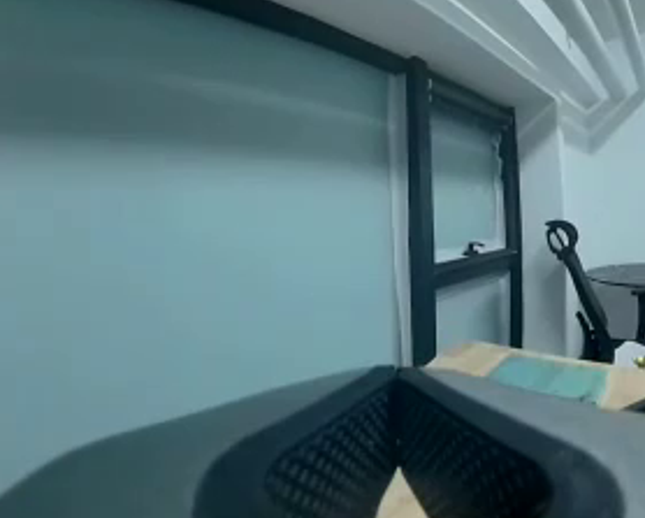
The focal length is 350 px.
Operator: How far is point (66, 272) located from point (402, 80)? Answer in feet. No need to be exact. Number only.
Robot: 4
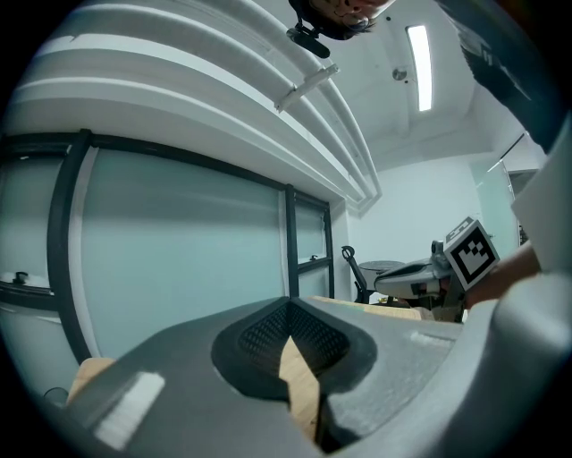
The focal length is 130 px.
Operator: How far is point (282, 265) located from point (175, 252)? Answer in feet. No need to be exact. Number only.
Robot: 3
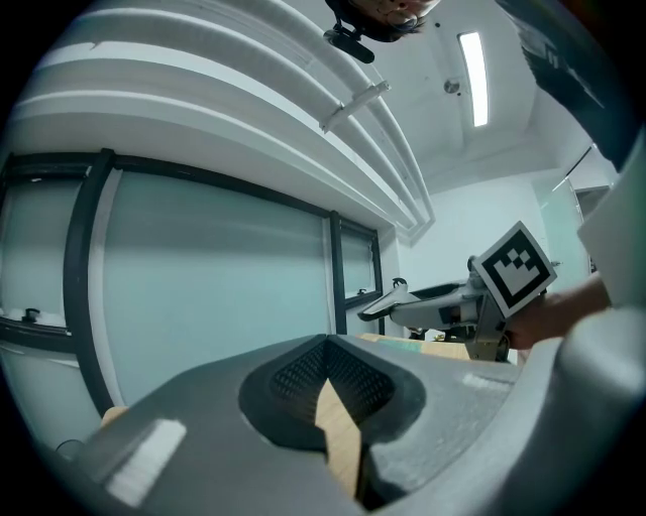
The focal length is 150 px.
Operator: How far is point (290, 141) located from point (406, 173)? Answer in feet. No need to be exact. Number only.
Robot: 9
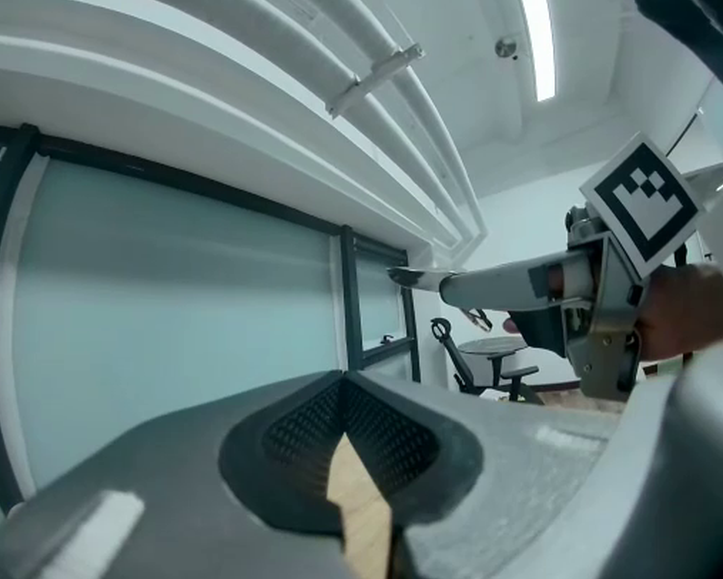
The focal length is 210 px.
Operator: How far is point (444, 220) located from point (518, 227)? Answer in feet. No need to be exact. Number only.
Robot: 3
